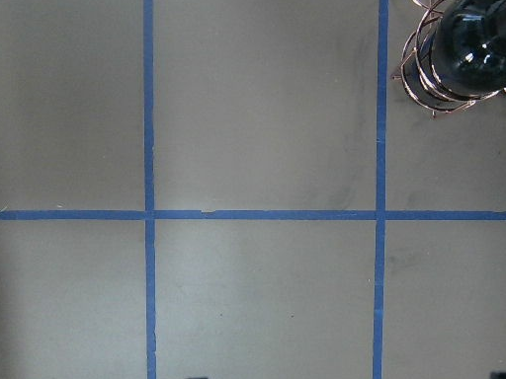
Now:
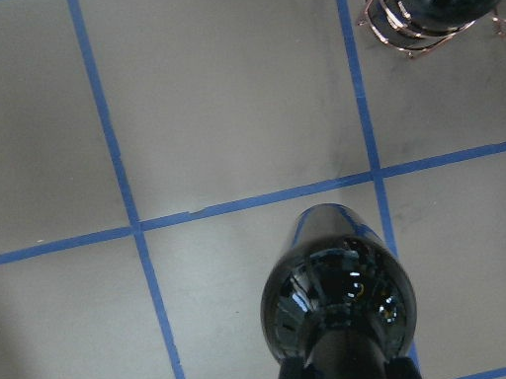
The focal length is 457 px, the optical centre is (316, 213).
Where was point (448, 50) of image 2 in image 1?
[468, 118]
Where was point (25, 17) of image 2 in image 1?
[102, 7]
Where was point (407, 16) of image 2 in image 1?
[437, 77]
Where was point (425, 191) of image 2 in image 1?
[422, 241]
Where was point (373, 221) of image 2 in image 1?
[367, 258]
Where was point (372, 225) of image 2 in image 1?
[365, 261]
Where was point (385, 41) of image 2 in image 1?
[414, 97]
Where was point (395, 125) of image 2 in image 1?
[407, 174]
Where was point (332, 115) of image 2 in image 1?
[351, 153]
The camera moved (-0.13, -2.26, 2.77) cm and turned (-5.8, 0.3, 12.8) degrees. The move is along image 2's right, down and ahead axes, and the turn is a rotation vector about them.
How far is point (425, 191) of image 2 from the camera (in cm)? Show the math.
Match in image 1: (422, 241)
Lens distortion: small
With the camera's turn undone = (422, 241) rotated by (5.8, -0.3, -12.8) degrees = (418, 171)
Parallax in y = 171 - 191 = -20 px
Pixels from centre = 171 - 213 = -42 px
Depth = (focal length * move down - pixels from centre * move ahead) / parallax = (457 * (-2.26) - (-42) * 2.77) / (-20) = (-1032.82 - (-116.34)) / (-20) = -916.48 / (-20) = 45.8 cm
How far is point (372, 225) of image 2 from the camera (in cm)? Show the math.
Match in image 1: (365, 261)
Lens distortion: small
With the camera's turn undone = (365, 261) rotated by (5.8, -0.3, -12.8) degrees = (367, 203)
Parallax in y = 203 - 225 = -22 px
Pixels from centre = 203 - 213 = -10 px
Depth = (focal length * move down - pixels from centre * move ahead) / parallax = (457 * (-2.26) - (-10) * 2.77) / (-22) = (-1032.82 - (-27.7)) / (-22) = -1005.12 / (-22) = 45.7 cm
